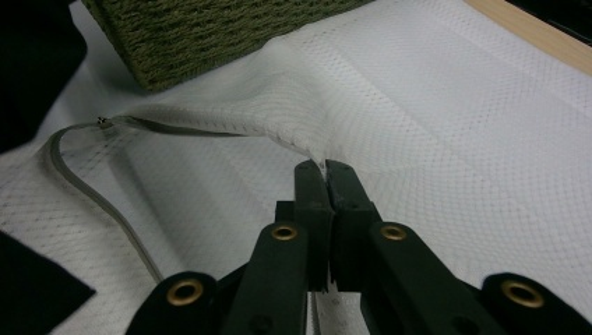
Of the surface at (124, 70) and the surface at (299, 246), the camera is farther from the surface at (124, 70).
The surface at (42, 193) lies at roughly 212 mm from the camera.
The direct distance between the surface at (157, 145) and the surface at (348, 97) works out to 166 mm.
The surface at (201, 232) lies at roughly 201 mm from the camera.
